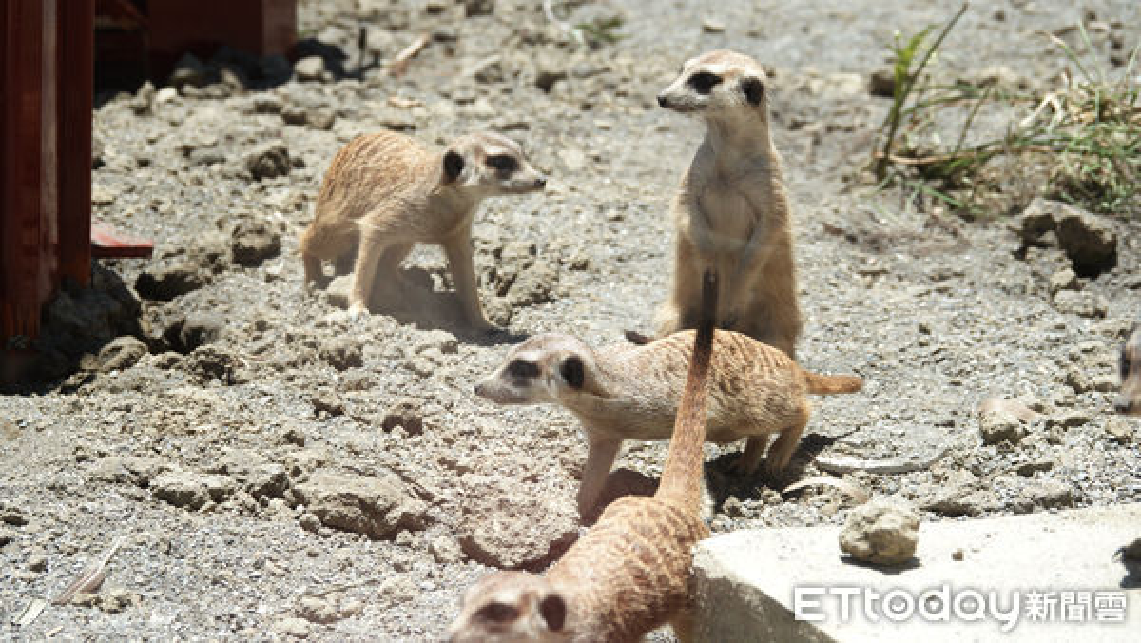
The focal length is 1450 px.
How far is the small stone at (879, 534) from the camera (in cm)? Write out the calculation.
Endpoints: (838, 535), (918, 535)
True span ≈ 15.4 cm
Span in the image = 918 - 838 = 80 px
Depth = focal length × true span / span in the image = 1450 × 15.4 / 80 = 279.1 cm
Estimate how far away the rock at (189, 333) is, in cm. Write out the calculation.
Endpoints: (165, 343), (224, 321)
True span ≈ 20.1 cm
Span in the image = √((224 - 165)² + (343 - 321)²) = 63 px
Depth = focal length × true span / span in the image = 1450 × 20.1 / 63 = 462.6 cm
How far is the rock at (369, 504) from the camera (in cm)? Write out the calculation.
Endpoints: (295, 496), (426, 506)
True span ≈ 30.8 cm
Span in the image = √((426 - 295)² + (506 - 496)²) = 131 px
Depth = focal length × true span / span in the image = 1450 × 30.8 / 131 = 340.9 cm
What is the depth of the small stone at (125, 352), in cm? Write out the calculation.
Endpoints: (96, 363), (147, 344)
True span ≈ 16.1 cm
Span in the image = √((147 - 96)² + (363 - 344)²) = 54 px
Depth = focal length × true span / span in the image = 1450 × 16.1 / 54 = 432.3 cm
